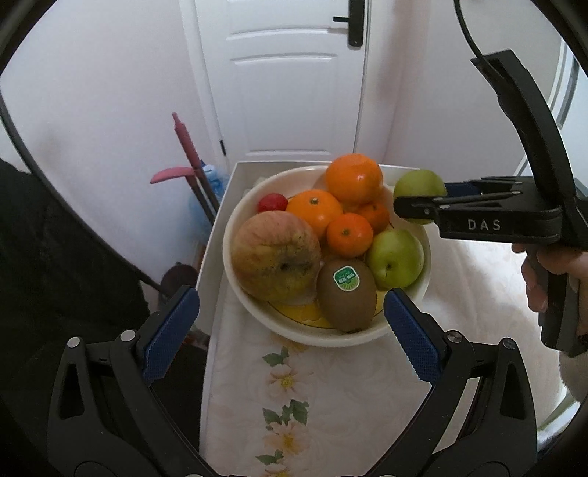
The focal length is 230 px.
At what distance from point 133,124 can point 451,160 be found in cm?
101.1

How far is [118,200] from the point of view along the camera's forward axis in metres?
0.510

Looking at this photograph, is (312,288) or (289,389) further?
(312,288)

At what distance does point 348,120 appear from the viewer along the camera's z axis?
104.7 cm

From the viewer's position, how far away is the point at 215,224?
0.668 ft

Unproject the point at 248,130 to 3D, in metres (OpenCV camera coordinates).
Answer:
(-0.238, -0.505, 1.122)

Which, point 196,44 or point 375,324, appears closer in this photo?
point 375,324

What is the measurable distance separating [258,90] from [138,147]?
0.624 m

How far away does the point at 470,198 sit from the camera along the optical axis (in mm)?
112

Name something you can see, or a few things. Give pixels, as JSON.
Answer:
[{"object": "fruit bowl", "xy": [235, 224]}]

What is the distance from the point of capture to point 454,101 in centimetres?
48.5

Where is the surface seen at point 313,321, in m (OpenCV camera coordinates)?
(0.017, 0.081, 0.177)

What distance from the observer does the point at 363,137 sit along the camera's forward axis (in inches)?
43.78

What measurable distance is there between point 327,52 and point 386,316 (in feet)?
3.415

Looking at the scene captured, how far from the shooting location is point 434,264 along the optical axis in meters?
0.211

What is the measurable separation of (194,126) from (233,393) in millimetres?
1094

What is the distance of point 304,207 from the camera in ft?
0.660

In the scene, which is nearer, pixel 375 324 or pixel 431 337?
pixel 431 337
